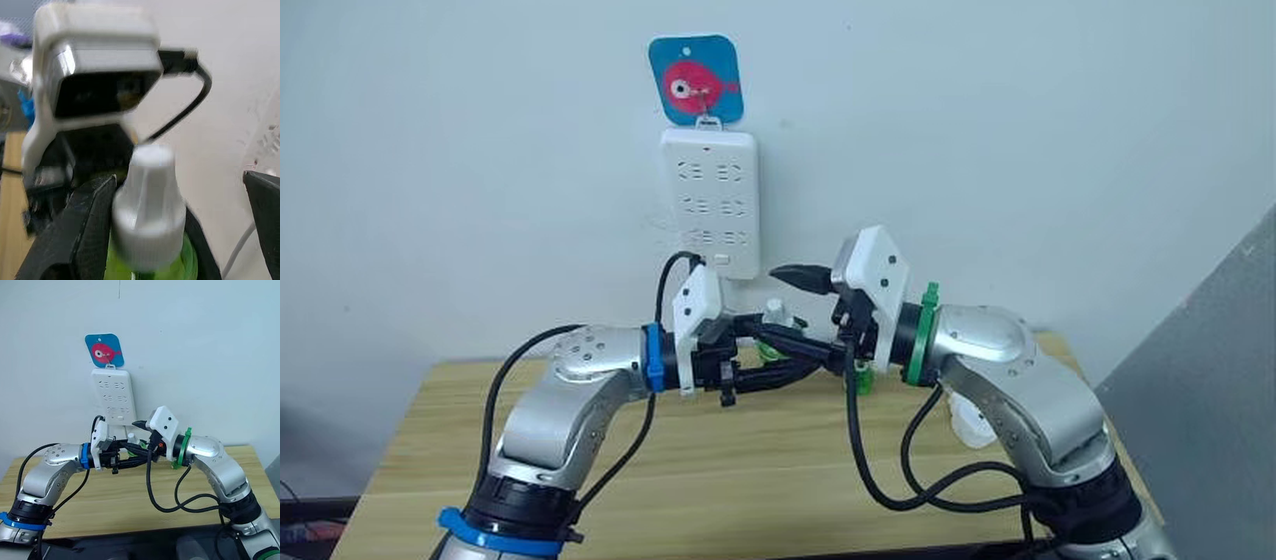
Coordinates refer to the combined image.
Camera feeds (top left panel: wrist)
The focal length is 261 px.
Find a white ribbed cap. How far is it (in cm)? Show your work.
Position in the image: (146, 196)
Endpoints: (112, 206), (185, 210)
Size in pixels = √((185 - 112)² + (210 - 206)²) = 73 px
True size ≈ 2.5 cm
Distance from the camera = focal length · true size / size in pixels = 261 · 2.5 / 73 = 8.9 cm
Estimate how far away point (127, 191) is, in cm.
8.7
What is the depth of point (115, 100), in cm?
12.9
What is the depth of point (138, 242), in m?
0.09
